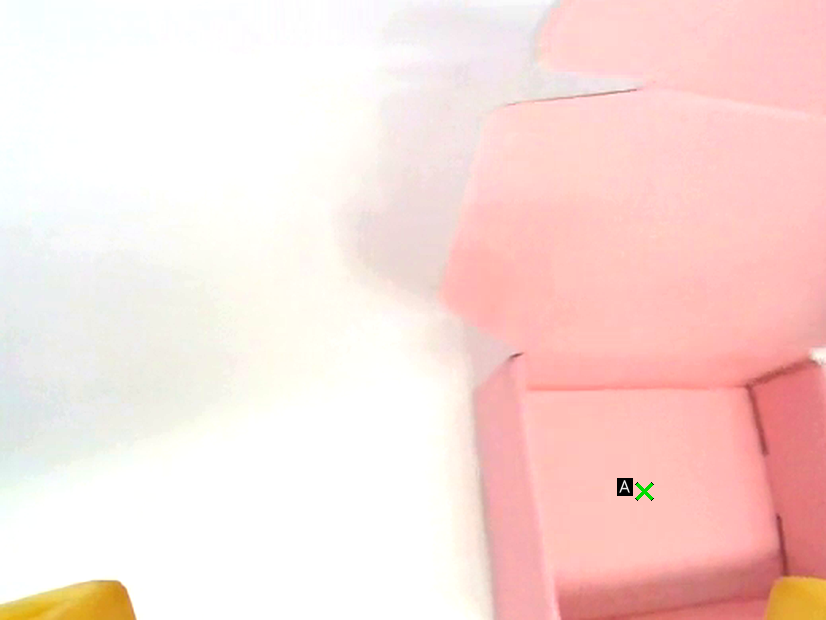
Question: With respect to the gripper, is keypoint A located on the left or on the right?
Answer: right

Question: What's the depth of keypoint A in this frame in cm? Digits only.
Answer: 27.8

